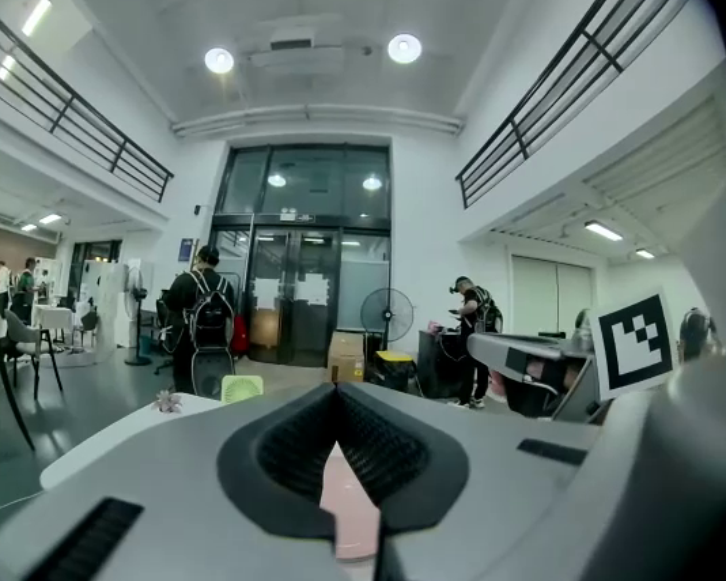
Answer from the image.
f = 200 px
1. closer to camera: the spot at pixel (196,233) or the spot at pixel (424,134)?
The spot at pixel (196,233).
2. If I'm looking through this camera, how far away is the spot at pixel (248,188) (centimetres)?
About 378 centimeters.
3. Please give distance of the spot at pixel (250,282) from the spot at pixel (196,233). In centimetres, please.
About 154 centimeters.
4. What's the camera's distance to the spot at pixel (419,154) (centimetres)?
About 383 centimeters.
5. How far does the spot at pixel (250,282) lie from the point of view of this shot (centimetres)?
About 357 centimeters.
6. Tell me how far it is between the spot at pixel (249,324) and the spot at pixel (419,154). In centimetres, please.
About 486 centimeters.
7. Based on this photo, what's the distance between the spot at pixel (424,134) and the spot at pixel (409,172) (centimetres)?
About 120 centimeters.
